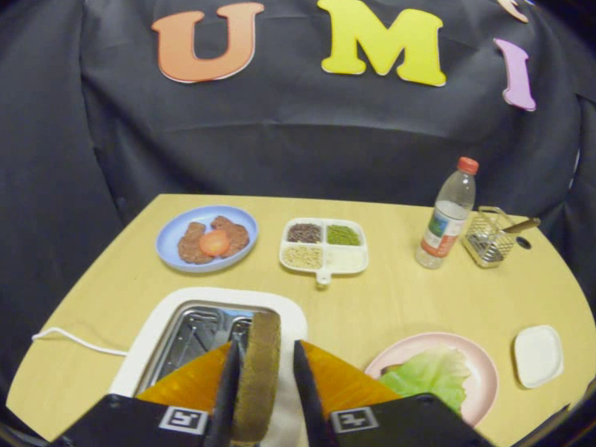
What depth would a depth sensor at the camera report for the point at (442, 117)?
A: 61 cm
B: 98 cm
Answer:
A
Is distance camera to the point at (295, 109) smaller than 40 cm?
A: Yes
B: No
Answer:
B
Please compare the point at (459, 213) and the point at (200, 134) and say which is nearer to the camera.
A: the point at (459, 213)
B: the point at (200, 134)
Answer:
A
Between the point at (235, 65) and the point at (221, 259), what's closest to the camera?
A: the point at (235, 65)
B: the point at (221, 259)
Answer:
B
